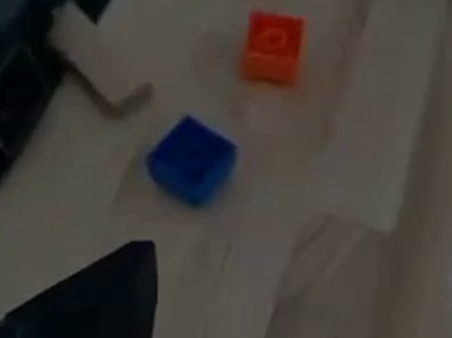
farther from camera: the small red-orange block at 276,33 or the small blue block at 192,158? the small red-orange block
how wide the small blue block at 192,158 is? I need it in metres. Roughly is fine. 0.04 metres
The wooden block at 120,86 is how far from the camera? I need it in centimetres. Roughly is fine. 33 centimetres
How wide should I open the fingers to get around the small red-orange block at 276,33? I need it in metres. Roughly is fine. 0.03 metres
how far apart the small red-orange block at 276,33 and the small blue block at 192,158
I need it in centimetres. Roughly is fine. 9 centimetres
